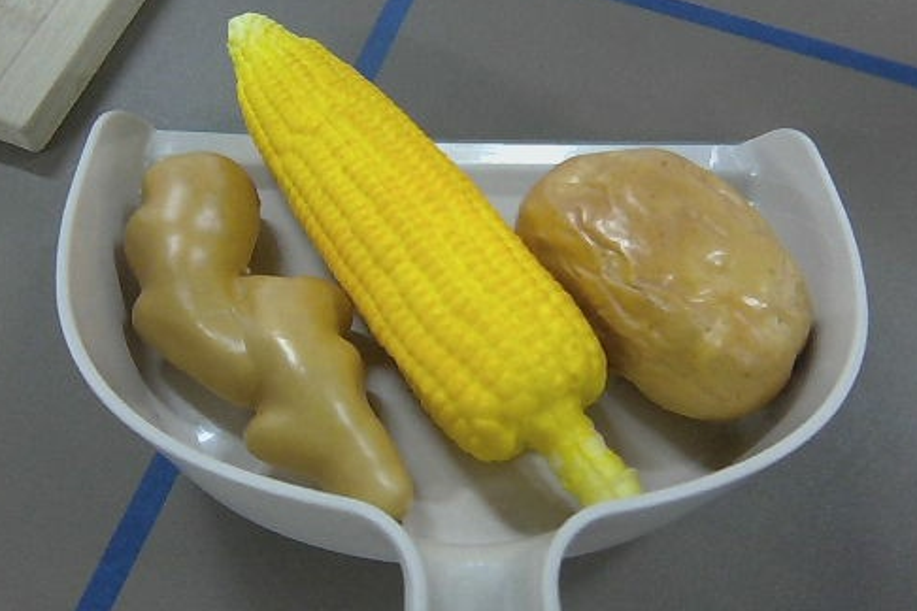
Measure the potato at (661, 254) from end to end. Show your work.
Actual size ≈ 8.1 cm
Opposite edges: (593, 155), (765, 405)
Size in the image = √((765 - 593)² + (405 - 155)²) = 303 px
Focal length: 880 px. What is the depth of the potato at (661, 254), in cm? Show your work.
Distance = focal length × actual size / size in the image = 880 × 8.1 / 303 = 23.5 cm
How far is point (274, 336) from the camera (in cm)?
22.8
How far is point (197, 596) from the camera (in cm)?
26.4
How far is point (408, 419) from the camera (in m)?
0.25
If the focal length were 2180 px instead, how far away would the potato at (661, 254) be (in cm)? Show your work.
Distance = focal length × actual size / size in the image = 2180 × 8.1 / 303 = 58.3 cm
